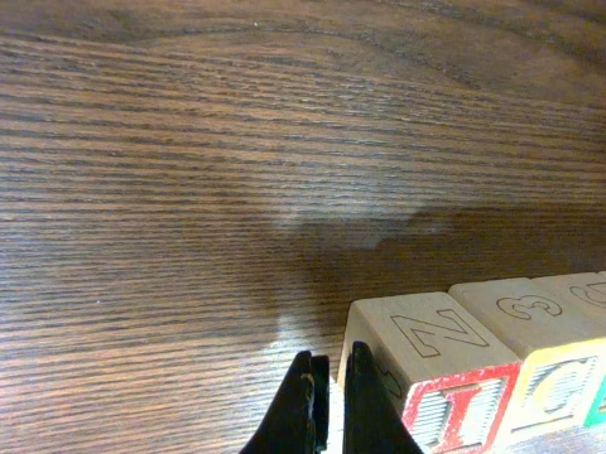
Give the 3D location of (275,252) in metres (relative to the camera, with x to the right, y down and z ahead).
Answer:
(-0.006, 0.006, 0.095)

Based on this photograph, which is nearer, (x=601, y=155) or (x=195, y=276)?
(x=195, y=276)

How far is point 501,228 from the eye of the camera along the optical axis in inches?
4.41

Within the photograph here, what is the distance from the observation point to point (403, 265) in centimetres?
10.7

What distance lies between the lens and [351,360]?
0.286 feet

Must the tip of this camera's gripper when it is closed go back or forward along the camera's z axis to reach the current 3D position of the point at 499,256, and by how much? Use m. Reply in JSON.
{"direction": "forward", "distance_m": 0.021}

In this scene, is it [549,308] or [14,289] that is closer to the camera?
[14,289]

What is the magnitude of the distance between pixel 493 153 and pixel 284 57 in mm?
58

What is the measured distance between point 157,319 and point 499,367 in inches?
2.97

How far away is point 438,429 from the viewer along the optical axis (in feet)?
0.29

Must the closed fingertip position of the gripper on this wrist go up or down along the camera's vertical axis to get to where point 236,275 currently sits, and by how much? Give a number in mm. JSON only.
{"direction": "up", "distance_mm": 23}

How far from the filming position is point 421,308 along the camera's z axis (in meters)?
0.10

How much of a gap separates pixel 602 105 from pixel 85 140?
12.5 cm

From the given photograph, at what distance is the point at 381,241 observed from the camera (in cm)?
10.2

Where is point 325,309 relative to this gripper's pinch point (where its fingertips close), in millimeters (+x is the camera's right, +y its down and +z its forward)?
(2, -13, 10)

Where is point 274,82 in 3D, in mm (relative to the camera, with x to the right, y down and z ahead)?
(-5, -28, 80)

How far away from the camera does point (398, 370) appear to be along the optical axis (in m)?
0.08

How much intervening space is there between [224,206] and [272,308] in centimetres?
2.9

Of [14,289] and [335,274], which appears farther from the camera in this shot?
[335,274]

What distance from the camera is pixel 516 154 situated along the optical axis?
0.10 metres

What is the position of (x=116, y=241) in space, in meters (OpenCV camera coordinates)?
(-0.037, 0.003, 0.083)

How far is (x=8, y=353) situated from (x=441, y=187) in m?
0.10

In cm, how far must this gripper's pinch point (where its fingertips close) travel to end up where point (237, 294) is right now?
2.6

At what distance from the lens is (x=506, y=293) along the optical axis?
0.11m

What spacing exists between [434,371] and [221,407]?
57mm
